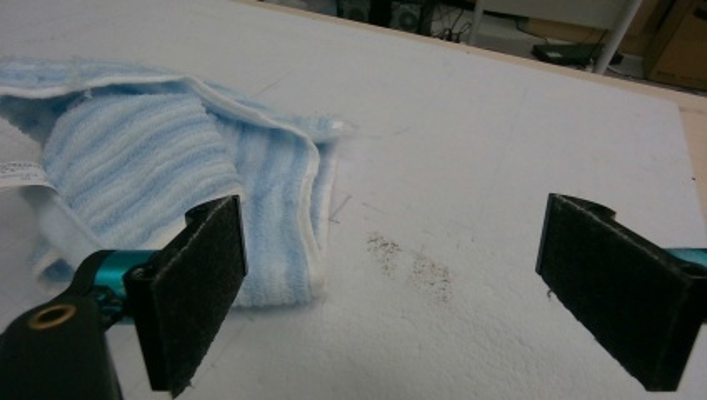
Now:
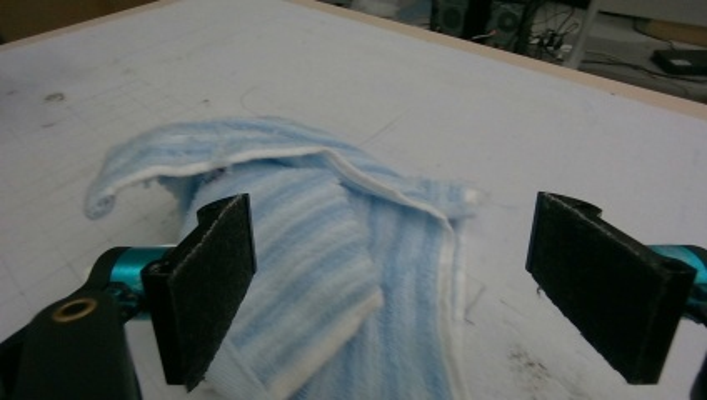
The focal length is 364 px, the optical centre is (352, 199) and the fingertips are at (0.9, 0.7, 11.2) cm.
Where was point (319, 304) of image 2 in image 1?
[179, 194]
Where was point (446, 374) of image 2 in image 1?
[303, 248]
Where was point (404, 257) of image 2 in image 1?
[274, 174]
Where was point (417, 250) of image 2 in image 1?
[286, 168]
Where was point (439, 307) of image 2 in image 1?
[300, 203]
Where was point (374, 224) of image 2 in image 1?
[244, 146]
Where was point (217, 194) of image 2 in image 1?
[78, 116]
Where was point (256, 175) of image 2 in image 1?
[117, 99]
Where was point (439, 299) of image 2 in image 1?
[301, 197]
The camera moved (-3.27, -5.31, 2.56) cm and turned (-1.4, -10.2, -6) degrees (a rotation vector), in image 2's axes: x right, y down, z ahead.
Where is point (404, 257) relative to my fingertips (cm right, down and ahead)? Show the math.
Match in image 1: (274, 174)
Lens distortion: small
With the camera's turn undone = (274, 174) rotated by (1.4, 10.2, 6) degrees = (343, 161)
Shift in y = 161 - 257 = -96 px
Pixels from centre = 161 - 199 = -38 px
Depth = (focal length · move down - pixels from centre · move ahead) / shift = (364 · (-5.31) - (-38) · 2.56) / (-96) = (-1932.84 - (-97.28)) / (-96) = -1835.56 / (-96) = 19.1 cm
Right of the camera = (x - centre x) · depth / focal length = (404 - 352) · 19.1 / 364 = 2.7 cm
Down from the camera = (y - centre y) · depth / focal length = (257 - 199) · 19.1 / 364 = 3.0 cm
Offset = (right, down, depth) - fingertips = (2.7, 3.0, 19.1) - (0.9, 0.7, 11.2) = (1.8, 2.3, 7.9) cm
If I closed now, would that point be between the fingertips? no
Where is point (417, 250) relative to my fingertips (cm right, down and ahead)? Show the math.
Match in image 1: (286, 168)
Lens distortion: small
With the camera's turn undone = (286, 168) rotated by (1.4, 10.2, 6) degrees = (355, 156)
Shift in y = 156 - 250 = -94 px
Pixels from centre = 156 - 199 = -43 px
Depth = (focal length · move down - pixels from centre · move ahead) / shift = (364 · (-5.31) - (-43) · 2.56) / (-94) = (-1932.84 - (-110.08)) / (-94) = -1822.76 / (-94) = 19.4 cm
Right of the camera = (x - centre x) · depth / focal length = (417 - 352) · 19.4 / 364 = 3.5 cm
Down from the camera = (y - centre y) · depth / focal length = (250 - 199) · 19.4 / 364 = 2.7 cm
Offset = (right, down, depth) - fingertips = (3.5, 2.7, 19.4) - (0.9, 0.7, 11.2) = (2.6, 2.0, 8.2) cm
If I closed now, would that point be between the fingertips? no
